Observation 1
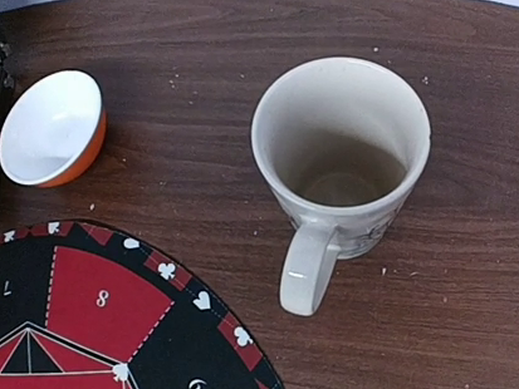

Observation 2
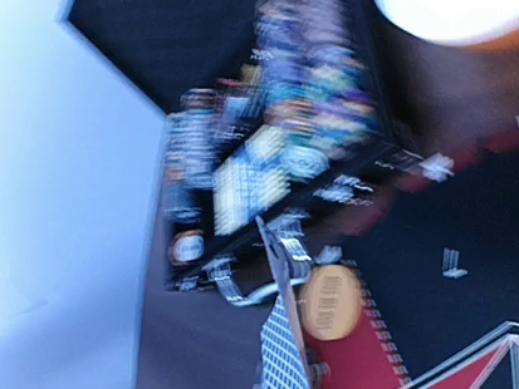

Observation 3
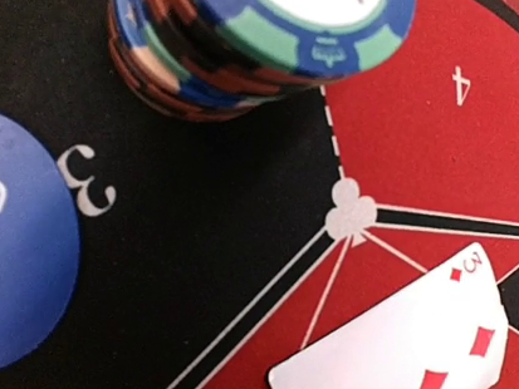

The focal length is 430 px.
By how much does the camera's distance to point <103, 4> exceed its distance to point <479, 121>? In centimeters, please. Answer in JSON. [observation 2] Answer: {"result_cm": 25.0}
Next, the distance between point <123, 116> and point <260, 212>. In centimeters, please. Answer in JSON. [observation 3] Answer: {"result_cm": 3.6}
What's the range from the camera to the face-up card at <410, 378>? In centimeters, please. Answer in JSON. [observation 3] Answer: {"result_cm": 10.9}
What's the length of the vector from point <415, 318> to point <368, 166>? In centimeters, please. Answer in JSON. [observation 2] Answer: {"result_cm": 8.5}
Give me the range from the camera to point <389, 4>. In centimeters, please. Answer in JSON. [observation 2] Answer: {"result_cm": 19.5}
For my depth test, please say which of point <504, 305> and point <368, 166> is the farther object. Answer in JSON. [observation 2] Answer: {"result": "point <368, 166>"}
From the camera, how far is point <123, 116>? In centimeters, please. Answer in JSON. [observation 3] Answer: {"result_cm": 8.1}
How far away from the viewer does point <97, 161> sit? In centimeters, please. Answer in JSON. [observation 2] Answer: {"result_cm": 65.1}
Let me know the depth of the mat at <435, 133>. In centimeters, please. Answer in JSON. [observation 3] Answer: {"result_cm": 12.0}
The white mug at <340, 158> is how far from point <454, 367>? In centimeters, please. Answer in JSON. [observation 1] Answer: {"result_cm": 18.2}
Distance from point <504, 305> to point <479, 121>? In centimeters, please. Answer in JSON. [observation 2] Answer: {"result_cm": 9.6}
